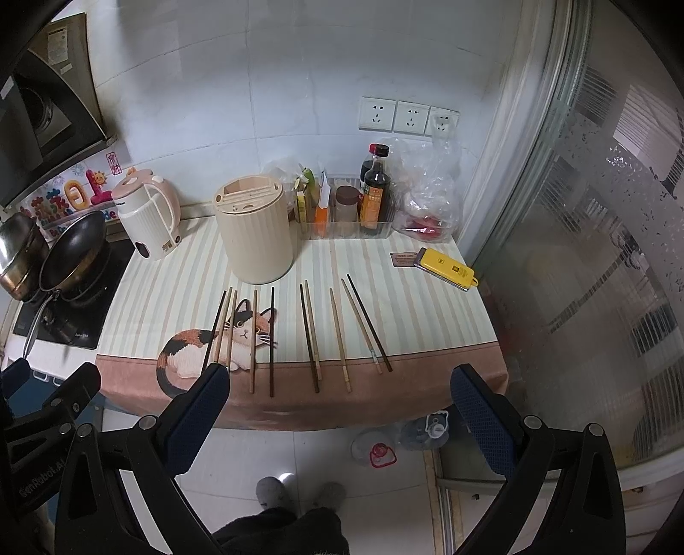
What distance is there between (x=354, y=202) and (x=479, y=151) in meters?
0.433

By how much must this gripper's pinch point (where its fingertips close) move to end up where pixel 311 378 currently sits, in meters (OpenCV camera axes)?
(-0.060, 0.128, 0.349)

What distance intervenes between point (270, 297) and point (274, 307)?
0.029 m

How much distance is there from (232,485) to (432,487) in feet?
3.065

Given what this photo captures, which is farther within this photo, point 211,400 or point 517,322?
point 517,322

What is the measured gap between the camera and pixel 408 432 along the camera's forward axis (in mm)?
997

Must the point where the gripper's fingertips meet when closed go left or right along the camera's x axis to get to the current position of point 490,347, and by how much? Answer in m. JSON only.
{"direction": "right", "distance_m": 0.344}

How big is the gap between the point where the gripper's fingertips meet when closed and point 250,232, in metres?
0.407

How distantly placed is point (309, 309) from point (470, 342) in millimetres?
370

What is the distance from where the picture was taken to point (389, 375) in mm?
490

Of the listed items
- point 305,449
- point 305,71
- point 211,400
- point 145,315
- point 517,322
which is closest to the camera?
point 211,400

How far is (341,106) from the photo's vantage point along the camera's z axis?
0.528m

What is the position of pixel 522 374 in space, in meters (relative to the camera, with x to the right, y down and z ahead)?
(0.507, 0.234, 0.591)

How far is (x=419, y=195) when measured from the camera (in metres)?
0.609

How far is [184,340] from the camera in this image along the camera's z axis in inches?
19.44

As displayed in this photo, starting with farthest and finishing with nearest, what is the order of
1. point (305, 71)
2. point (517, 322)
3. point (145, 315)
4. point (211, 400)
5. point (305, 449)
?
point (305, 449) > point (517, 322) > point (145, 315) > point (305, 71) > point (211, 400)

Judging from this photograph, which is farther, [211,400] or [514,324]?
[514,324]

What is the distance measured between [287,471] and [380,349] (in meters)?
0.887

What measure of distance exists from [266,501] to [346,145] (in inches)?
51.80

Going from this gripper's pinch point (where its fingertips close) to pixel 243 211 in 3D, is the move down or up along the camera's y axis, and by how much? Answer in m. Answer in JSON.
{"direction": "up", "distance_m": 0.181}

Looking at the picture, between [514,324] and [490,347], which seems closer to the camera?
[490,347]

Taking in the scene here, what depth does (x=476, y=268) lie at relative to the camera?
0.791 meters

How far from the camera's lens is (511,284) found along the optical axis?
0.647 m

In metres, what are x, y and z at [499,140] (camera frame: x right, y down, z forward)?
(0.387, -0.374, 0.486)

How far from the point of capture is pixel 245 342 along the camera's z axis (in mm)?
508

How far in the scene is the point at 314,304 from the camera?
57.4 cm

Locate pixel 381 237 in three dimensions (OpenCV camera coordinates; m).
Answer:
(0.108, -0.148, 0.706)
